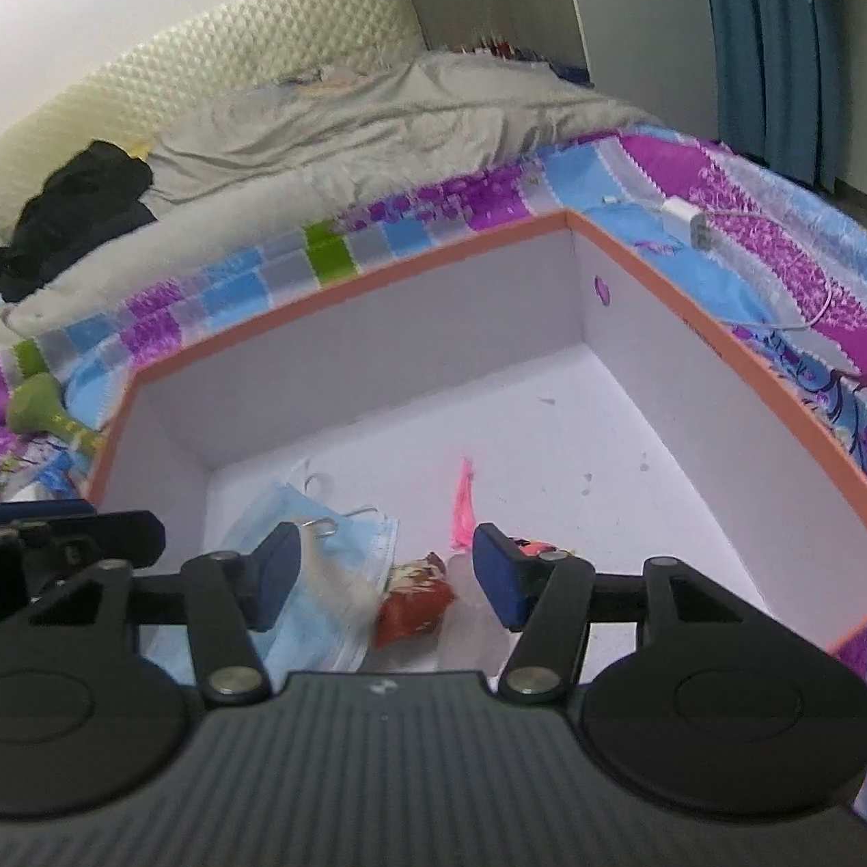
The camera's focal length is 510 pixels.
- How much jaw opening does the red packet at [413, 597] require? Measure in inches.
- 1.5 in
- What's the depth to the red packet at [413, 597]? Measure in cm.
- 23.8 cm
